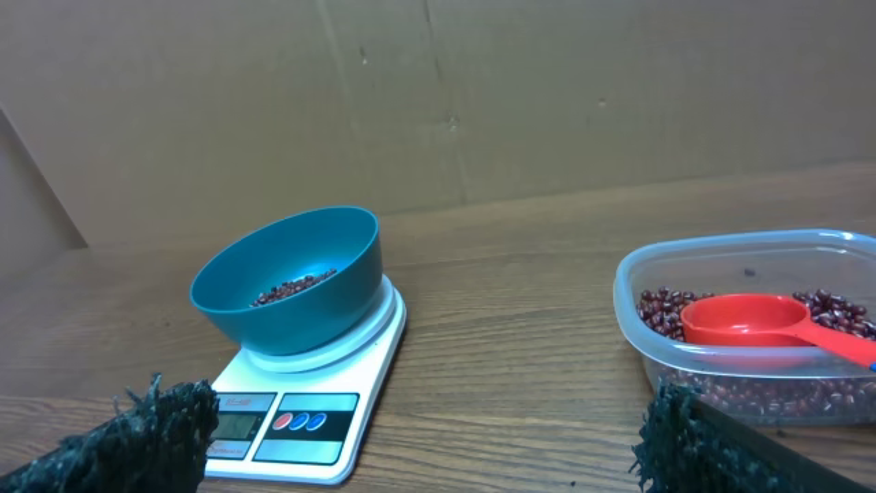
After the wrist spins the camera 180 degrees about its viewing axis, where does the white scale seen at 296,399 appear, right or left?
Answer: right
With the gripper at the image centre, which of its sides is more likely to bump the white scale seen at 296,399, left or right?
Answer: left
